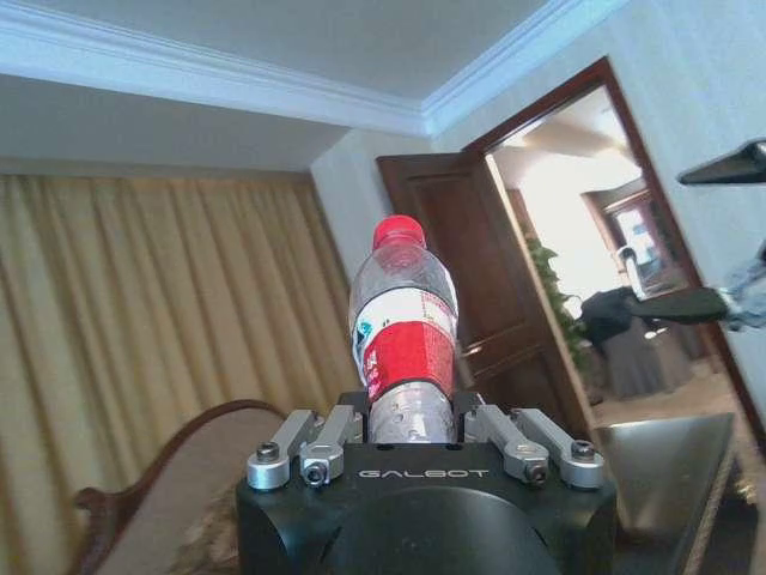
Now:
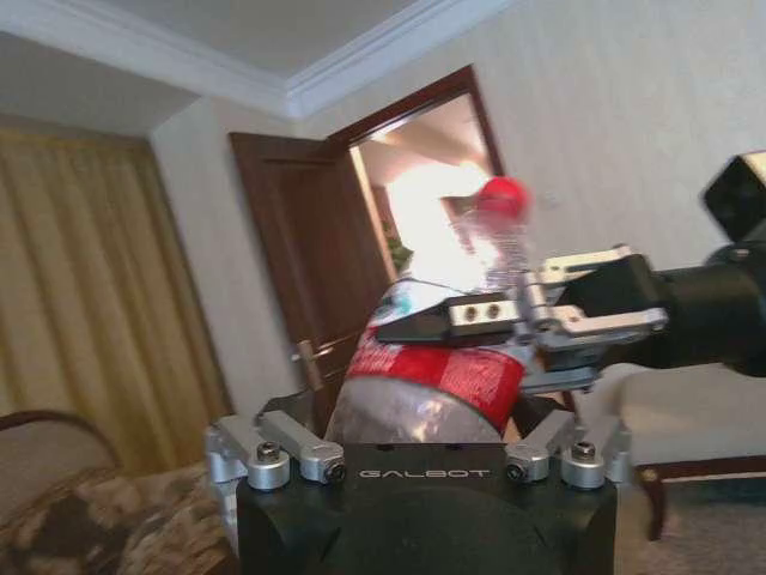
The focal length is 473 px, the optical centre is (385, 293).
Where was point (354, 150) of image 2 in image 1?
[490, 157]
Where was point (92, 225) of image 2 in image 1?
[269, 249]
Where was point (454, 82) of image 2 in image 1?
[588, 76]
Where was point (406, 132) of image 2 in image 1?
[540, 133]
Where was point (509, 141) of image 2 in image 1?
[654, 128]
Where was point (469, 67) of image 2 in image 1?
[604, 59]
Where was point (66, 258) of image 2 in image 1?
[252, 277]
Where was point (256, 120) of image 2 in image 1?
[398, 142]
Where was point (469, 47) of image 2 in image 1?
[603, 38]
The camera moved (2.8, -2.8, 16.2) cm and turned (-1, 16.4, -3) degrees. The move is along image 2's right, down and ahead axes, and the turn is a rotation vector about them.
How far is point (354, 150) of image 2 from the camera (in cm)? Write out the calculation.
In image 1: (490, 157)
Lens distortion: small
Corrected for the turn = (490, 157) rotated by (1, -16.4, 3) degrees = (360, 153)
Parallax in x = 360 − 354 = 6 px, too small to triangulate
Depth ≈ 283.6 cm
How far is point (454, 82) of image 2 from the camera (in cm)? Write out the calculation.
In image 1: (588, 76)
Lens distortion: small
Corrected for the turn = (588, 76) rotated by (1, -16.4, 3) degrees = (453, 90)
Parallax in y = 90 − 82 = 8 px, too small to triangulate
Depth ≈ 241.9 cm
